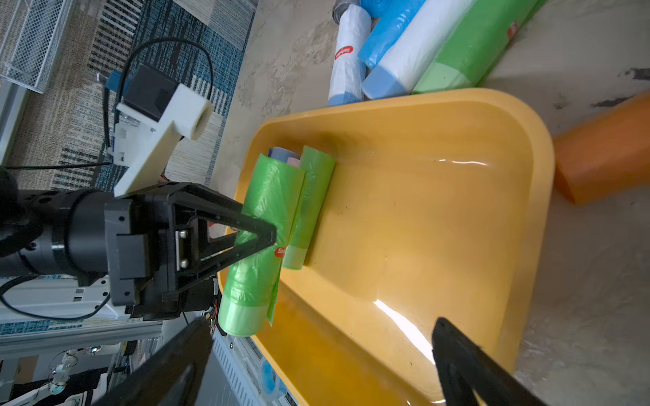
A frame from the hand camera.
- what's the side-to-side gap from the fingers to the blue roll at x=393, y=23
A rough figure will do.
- It comes to 8 centimeters right.
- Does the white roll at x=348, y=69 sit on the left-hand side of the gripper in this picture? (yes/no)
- No
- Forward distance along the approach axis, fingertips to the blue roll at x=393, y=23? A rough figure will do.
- 24 centimeters or so.
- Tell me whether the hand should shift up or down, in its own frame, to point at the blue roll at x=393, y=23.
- Shift up.
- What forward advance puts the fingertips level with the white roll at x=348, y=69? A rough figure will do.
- I'd say 26 centimeters.
